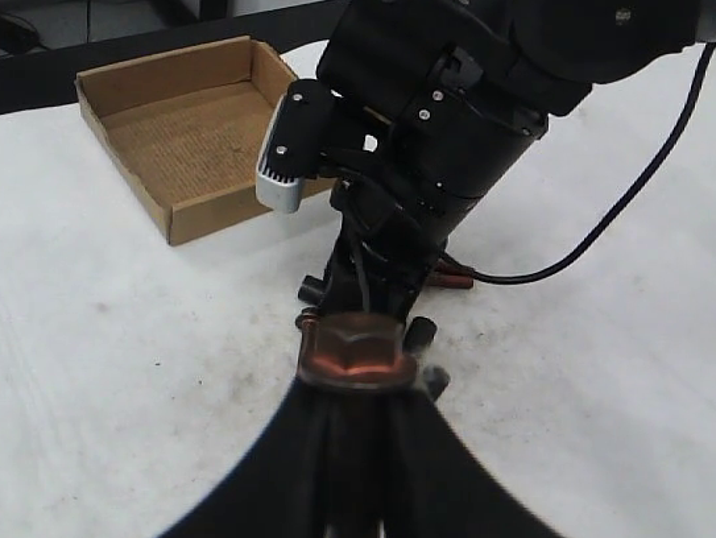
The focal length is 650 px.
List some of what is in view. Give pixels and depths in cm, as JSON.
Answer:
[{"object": "copper-coloured bolt", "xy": [450, 280], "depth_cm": 47.8}]

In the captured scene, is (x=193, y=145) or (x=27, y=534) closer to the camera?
(x=27, y=534)

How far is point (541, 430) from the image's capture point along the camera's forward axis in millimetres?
427

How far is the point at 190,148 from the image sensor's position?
1.676ft

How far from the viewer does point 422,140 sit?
30.4 cm

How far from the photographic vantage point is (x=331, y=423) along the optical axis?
104 mm

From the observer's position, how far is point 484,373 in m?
0.444

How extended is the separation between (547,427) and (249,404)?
19.2 centimetres

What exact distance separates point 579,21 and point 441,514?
229 millimetres

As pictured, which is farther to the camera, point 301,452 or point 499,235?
point 499,235

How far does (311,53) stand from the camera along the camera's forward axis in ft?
2.065

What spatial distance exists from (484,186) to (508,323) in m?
0.184

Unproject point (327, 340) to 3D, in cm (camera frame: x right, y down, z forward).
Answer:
(-0.5, 1.2, 10.9)

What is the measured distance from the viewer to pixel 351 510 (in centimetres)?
10.8

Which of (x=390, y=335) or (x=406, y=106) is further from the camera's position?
(x=406, y=106)

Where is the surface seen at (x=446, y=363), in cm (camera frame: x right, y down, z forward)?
(5.9, 6.3, 44.2)

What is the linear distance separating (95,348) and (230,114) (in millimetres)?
243

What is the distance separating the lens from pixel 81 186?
464mm
